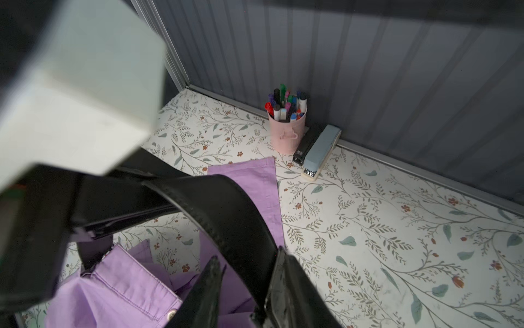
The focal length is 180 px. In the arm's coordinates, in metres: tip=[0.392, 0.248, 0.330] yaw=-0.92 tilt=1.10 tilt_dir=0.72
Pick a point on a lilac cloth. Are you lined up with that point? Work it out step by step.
Lilac cloth: pixel (130, 293)
Spot straight below the gripper: (256, 266)
Offset right in the picture ~ -0.191 m
Offset up in the picture ~ -0.004 m
Picture right, in the arm's axes = (cos(yaw), sin(yaw)) = (cos(-0.92), sin(-0.92)) = (0.606, -0.796)
Picture up, in the arm's axes = (-sin(yaw), cos(yaw)) = (0.796, 0.606)
Move = offset right * picture right + offset up * picture up = -0.191 * (0.606, -0.796) + (-0.004) * (0.796, 0.606) = (-0.119, 0.150) m
Target = tip + move = (0.392, 0.248) + (-0.119, 0.150) = (0.273, 0.398) m
Length of the move = sqrt((-0.119)**2 + 0.150**2) = 0.191 m
Lined up (within 0.02 m)? 0.191 >= 0.02, so no
